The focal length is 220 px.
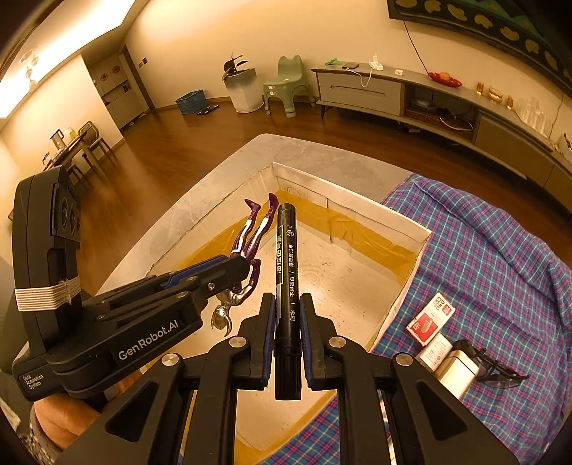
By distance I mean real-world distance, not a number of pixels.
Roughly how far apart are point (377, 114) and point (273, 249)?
1338 millimetres

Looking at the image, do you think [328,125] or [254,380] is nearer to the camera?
[254,380]

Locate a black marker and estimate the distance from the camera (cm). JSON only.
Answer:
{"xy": [286, 272], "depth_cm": 12.7}

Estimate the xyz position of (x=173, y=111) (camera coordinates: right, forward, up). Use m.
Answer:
(-2.004, 3.015, 2.326)

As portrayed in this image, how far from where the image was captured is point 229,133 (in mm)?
1732

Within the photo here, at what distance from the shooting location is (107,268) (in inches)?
43.80

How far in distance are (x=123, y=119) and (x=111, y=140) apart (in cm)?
108.4

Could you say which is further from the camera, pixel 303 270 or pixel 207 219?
pixel 303 270

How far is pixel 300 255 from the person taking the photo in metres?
0.331

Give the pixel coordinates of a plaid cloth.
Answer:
(501, 258)

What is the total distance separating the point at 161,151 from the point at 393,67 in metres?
2.293

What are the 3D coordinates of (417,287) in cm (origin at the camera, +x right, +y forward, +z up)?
(18.2, 26.4, -6.2)

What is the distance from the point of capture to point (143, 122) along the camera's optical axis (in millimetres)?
3331

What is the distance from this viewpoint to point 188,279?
12.2 centimetres

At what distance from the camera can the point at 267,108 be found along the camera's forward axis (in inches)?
68.76

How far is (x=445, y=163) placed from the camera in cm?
102.2

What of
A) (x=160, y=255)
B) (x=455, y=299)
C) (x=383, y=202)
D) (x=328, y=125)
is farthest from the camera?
(x=328, y=125)

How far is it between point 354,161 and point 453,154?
3.893 feet

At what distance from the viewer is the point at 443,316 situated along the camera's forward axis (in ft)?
0.715

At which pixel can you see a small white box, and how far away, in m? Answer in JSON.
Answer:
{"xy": [435, 352], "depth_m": 0.192}
